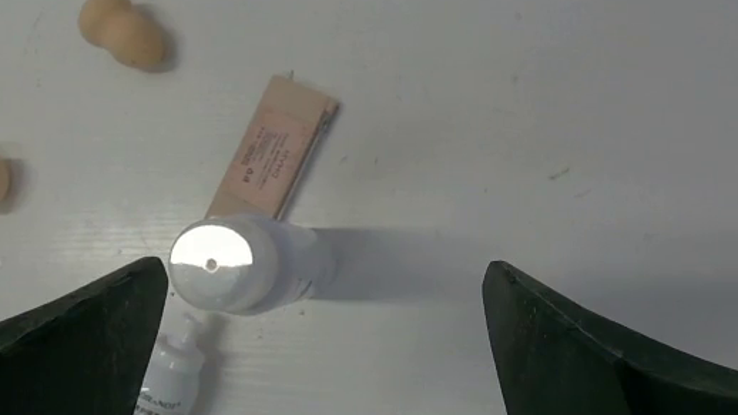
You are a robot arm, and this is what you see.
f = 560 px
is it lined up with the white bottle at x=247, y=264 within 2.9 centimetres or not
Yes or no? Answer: no
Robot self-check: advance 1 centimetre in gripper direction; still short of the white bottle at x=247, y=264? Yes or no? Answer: yes
